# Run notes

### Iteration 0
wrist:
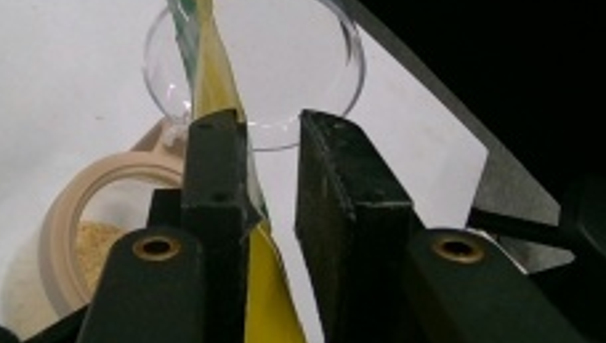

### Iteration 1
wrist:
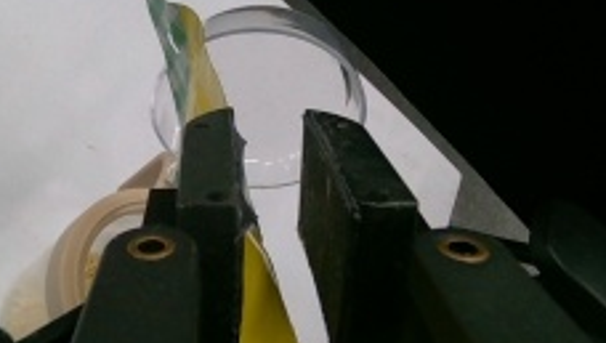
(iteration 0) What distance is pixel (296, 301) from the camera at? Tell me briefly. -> 36.0 centimeters or so.
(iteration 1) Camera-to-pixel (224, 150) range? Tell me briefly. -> Maybe 9.6 centimeters.
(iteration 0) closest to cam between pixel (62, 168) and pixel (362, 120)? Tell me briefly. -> Pixel (62, 168) is closest.
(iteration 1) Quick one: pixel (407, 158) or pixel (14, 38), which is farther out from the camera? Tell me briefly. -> My answer is pixel (407, 158).
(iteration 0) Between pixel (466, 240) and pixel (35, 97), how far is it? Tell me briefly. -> It comes to 28.5 centimeters.
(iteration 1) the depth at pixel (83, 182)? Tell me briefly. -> Its depth is about 31.2 centimeters.
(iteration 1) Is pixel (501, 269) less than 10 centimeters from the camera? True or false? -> true
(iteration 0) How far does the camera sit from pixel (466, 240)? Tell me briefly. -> Around 8.0 centimeters.
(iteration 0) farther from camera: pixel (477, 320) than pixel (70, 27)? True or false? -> false
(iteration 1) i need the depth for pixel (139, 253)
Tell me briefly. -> It's about 7.3 centimeters away.
